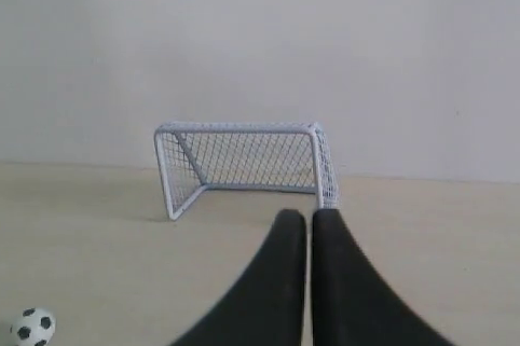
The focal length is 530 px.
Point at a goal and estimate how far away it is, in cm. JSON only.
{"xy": [281, 157], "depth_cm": 73.0}
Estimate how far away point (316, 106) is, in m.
0.714
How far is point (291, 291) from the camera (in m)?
0.082
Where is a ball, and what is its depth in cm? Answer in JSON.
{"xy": [31, 331], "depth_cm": 47.6}
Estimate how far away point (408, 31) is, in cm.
64.6
